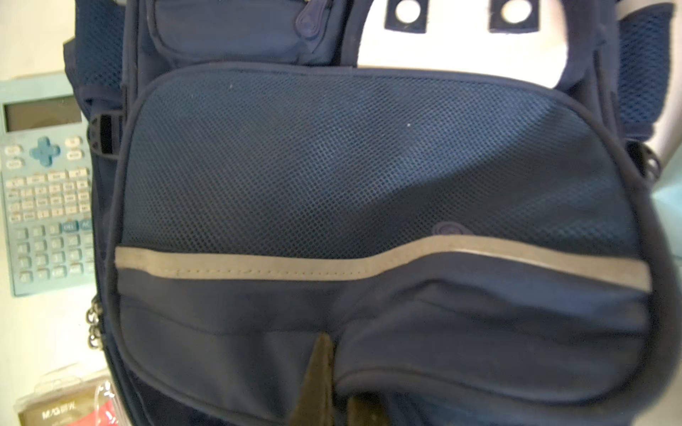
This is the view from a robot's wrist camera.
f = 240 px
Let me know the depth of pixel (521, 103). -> 10 centimetres
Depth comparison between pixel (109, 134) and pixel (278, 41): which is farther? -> pixel (109, 134)
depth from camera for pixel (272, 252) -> 11 centimetres
